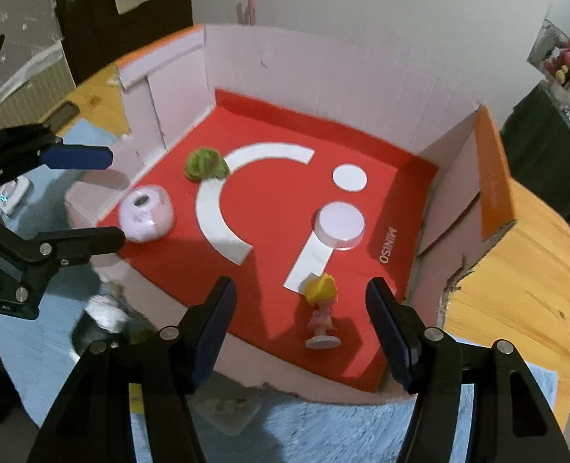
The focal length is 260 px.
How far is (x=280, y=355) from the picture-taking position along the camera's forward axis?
0.498ft

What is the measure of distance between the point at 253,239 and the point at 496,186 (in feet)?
0.547

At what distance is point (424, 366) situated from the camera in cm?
6.4

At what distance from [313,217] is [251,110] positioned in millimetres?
144

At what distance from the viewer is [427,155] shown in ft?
0.675

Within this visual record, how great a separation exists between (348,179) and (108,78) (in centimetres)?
49.9

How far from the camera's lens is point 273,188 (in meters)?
0.224

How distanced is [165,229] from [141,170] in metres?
0.095

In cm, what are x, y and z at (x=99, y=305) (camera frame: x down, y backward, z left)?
(5.5, -14.5, 13.1)

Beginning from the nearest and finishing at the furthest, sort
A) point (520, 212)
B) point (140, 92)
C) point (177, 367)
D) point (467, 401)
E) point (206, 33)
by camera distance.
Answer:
point (177, 367)
point (467, 401)
point (140, 92)
point (206, 33)
point (520, 212)

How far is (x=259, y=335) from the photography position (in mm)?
158

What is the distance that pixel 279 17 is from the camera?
941 millimetres

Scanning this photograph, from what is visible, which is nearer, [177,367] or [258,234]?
[177,367]

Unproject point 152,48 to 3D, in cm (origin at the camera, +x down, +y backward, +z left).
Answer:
(-15.4, -16.1, 11.7)

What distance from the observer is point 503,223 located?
84 millimetres

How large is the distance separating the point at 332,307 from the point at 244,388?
0.265 ft

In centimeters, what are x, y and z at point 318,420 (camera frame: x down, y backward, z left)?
(12.2, -13.5, -2.0)

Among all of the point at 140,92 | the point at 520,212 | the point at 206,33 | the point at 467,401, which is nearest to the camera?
the point at 467,401

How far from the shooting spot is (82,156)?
135 mm

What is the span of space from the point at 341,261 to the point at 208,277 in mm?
97

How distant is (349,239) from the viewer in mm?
188

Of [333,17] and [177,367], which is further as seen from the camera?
[333,17]

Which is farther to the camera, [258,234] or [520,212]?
[520,212]
